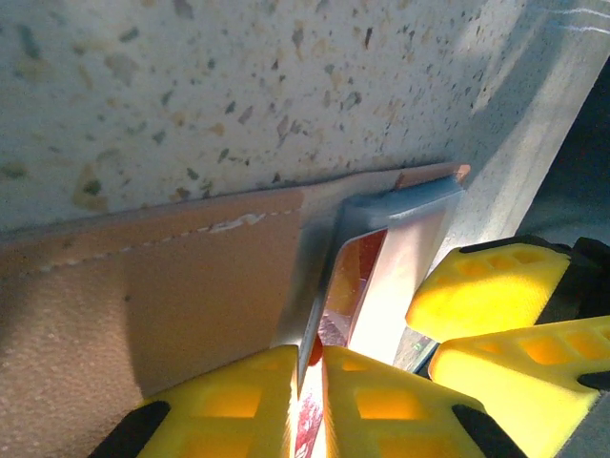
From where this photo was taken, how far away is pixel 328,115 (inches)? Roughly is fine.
3 in

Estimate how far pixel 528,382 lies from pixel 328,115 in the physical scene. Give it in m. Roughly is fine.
0.09 m

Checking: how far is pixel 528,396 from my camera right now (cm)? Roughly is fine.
10 cm

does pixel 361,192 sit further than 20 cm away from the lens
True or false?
false

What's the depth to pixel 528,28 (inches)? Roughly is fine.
6 in

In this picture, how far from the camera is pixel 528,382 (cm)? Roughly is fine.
10 cm

